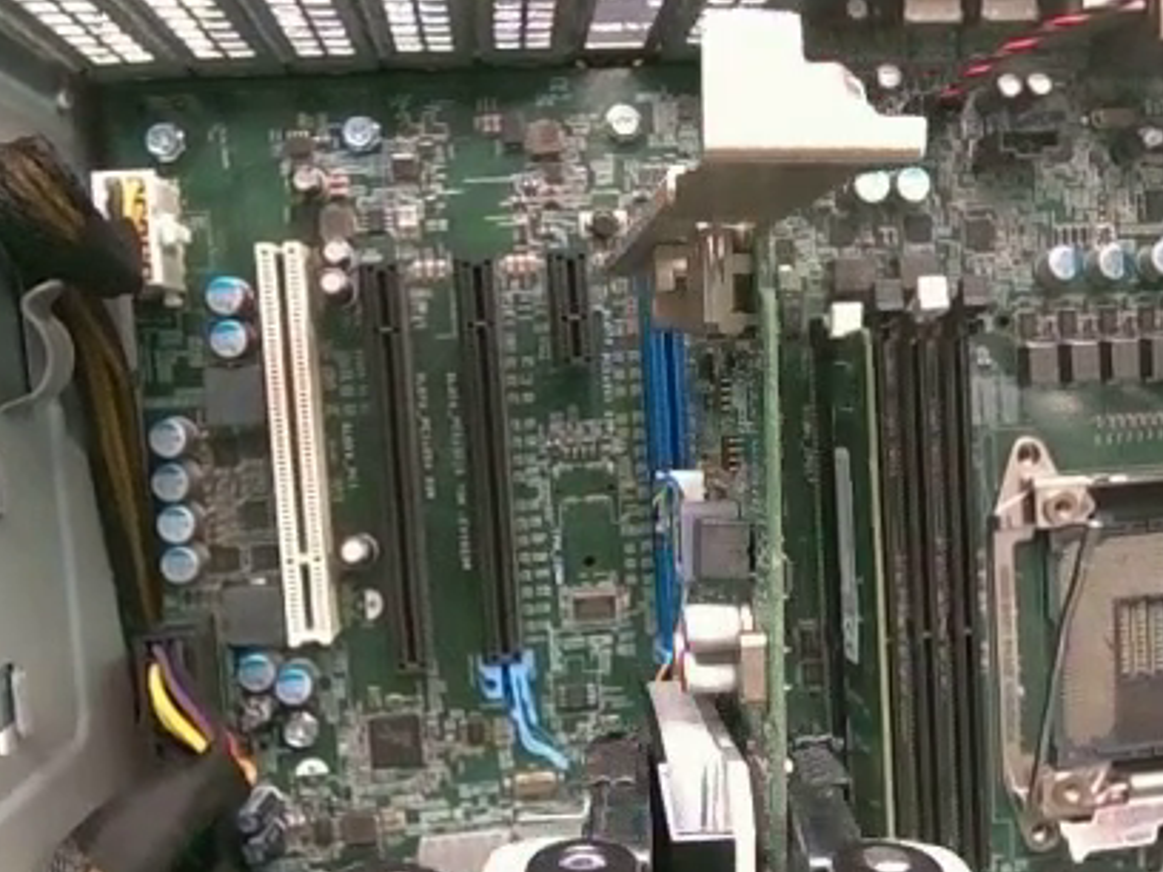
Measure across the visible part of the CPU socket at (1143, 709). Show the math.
Physical size ≈ 8.9 cm
Edges: (1132, 471), (1150, 841)
Size in the image = √((1150 − 1132)² + (841 − 471)²) = 370 px
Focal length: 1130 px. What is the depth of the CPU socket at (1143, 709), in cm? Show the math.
Distance = focal length × physical size / size in the image = 1130 × 8.9 / 370 = 27.2 cm
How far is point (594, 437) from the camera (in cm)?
25.7
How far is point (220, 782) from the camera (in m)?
0.196
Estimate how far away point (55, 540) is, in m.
0.213
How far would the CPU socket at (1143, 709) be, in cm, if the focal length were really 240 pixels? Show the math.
Distance = focal length × physical size / size in the image = 240 × 8.9 / 370 = 5.8 cm
